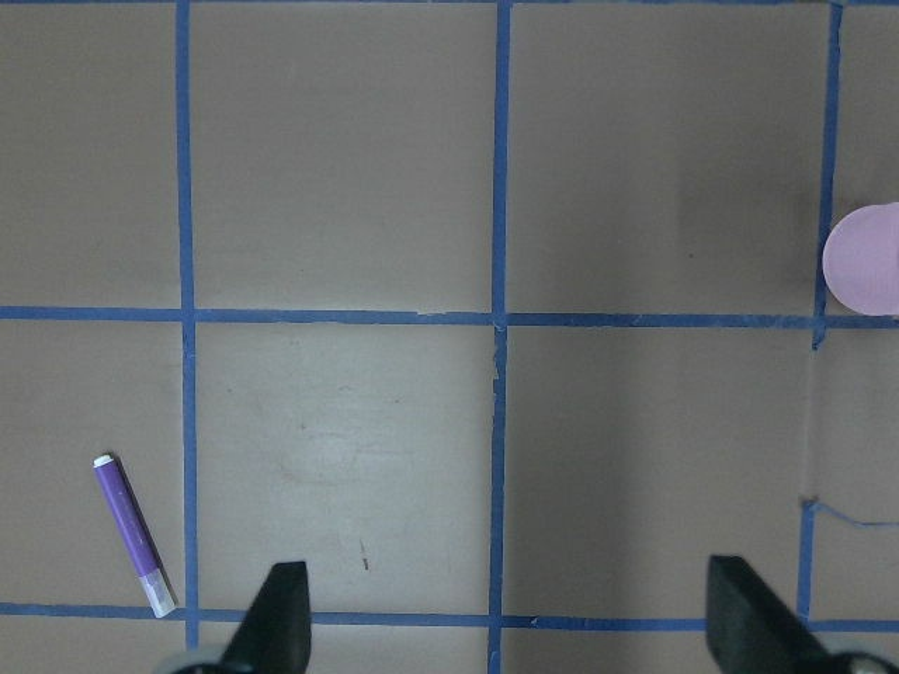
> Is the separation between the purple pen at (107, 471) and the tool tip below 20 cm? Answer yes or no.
no
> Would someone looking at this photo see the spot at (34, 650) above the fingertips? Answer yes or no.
no
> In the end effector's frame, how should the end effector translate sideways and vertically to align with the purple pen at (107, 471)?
left by 28.5 cm; down by 8.4 cm
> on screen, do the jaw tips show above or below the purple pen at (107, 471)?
below
